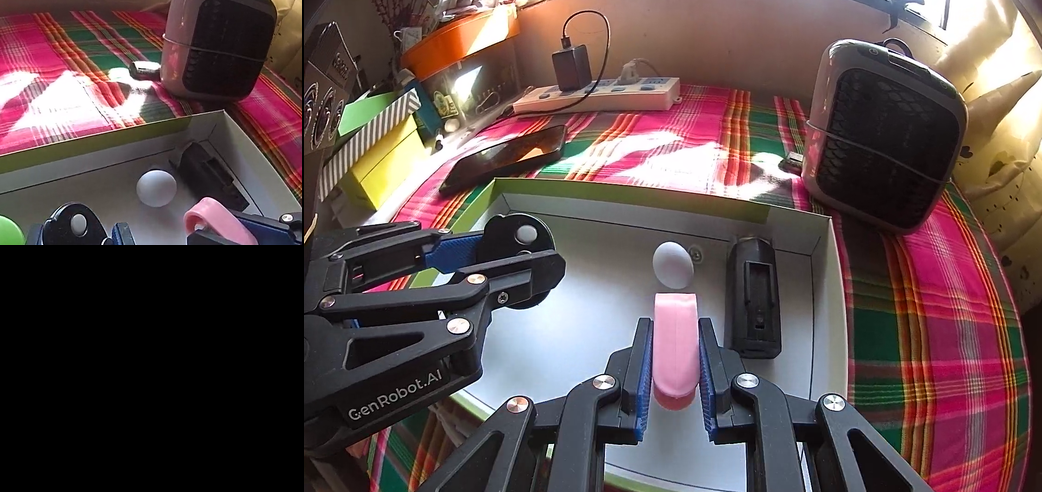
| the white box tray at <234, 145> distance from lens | 8.7 inches |
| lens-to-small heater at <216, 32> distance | 9.4 inches |
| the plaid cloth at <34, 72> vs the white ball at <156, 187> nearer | The white ball |
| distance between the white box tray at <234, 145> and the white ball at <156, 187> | 3.4 inches |
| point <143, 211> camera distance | 6.8 inches |
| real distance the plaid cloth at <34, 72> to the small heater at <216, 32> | 7.2 inches |
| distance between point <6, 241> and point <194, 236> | 3.8 inches |
